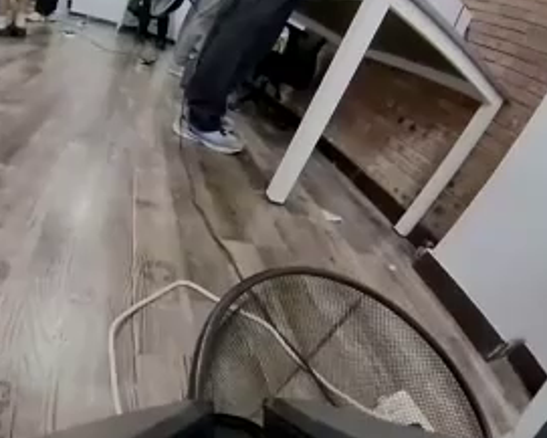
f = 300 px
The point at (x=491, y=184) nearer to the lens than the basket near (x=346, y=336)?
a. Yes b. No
b
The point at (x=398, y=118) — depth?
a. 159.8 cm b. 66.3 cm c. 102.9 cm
a
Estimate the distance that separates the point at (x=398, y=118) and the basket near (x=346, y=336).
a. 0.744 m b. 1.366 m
b
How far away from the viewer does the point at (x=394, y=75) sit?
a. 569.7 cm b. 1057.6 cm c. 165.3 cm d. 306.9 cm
c
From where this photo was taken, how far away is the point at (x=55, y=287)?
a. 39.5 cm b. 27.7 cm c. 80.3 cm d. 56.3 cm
a
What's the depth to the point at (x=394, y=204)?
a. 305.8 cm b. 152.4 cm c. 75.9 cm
b
